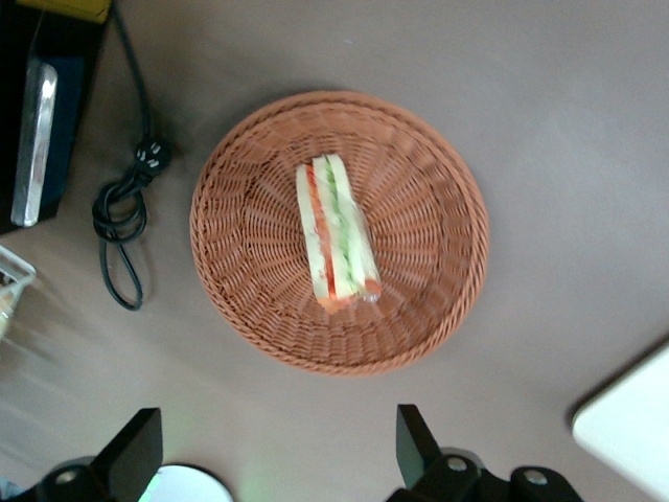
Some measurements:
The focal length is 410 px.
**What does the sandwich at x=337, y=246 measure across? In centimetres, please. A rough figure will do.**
Approximately 6 centimetres.

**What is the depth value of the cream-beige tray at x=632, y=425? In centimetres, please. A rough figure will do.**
Estimated at 48 centimetres.

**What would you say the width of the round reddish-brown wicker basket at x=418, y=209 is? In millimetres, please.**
I'd put it at 289 millimetres.

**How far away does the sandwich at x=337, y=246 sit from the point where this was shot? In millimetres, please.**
Looks like 347 millimetres.

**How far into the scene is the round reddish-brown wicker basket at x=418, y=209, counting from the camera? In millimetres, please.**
Close to 412 millimetres.

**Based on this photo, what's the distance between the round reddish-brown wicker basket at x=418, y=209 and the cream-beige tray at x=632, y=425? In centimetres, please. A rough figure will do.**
About 37 centimetres.

